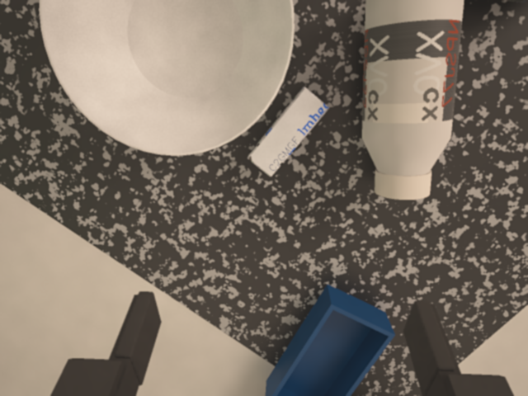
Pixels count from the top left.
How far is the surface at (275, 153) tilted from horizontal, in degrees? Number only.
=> 0
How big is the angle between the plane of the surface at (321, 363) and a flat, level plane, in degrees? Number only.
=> 0
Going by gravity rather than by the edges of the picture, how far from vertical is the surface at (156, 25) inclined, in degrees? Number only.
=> 90
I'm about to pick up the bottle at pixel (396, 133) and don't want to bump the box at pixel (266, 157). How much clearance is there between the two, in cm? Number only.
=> 1.8
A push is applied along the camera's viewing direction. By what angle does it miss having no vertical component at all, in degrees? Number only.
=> 73
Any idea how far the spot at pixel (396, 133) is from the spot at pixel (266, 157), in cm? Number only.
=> 7.4
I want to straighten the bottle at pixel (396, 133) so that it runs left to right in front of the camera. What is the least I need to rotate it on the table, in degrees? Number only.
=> 87
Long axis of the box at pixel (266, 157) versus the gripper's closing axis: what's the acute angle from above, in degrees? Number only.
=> 52
